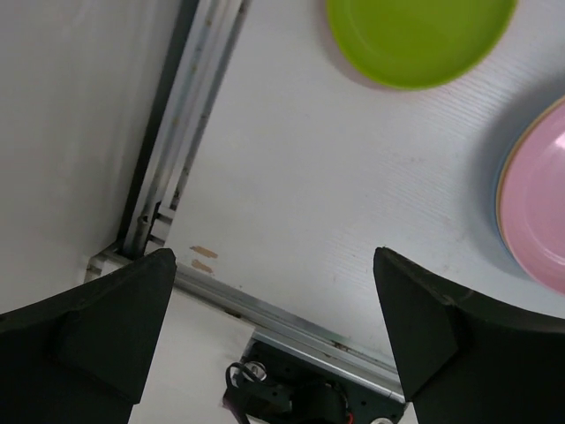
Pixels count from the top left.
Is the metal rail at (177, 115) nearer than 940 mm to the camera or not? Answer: yes
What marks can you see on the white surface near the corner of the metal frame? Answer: Small brownish patches
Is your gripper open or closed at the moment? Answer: Open
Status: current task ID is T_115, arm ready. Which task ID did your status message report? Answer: T_115
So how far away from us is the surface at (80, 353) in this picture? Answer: about 81 mm
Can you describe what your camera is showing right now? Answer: I see a white tabletop edged with metal rails, with a green plate and a pink plate on it, and two dark gripper fingers at the bottom of the view.
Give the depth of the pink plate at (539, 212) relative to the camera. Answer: about 331 mm
